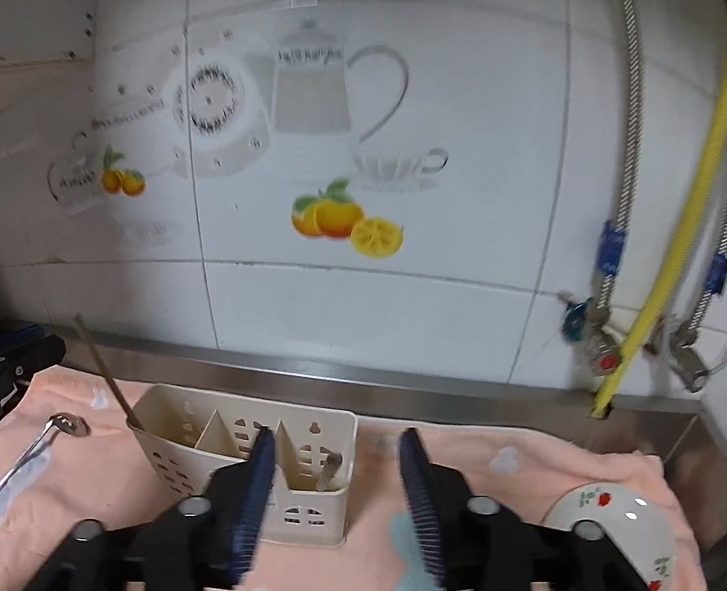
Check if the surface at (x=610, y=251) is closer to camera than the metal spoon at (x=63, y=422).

yes

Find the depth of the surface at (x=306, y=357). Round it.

39cm from the camera.

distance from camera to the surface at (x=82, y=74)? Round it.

It's 26cm away.

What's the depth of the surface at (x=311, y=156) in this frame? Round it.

About 30cm.

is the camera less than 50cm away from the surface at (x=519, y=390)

yes

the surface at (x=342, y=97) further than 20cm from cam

yes

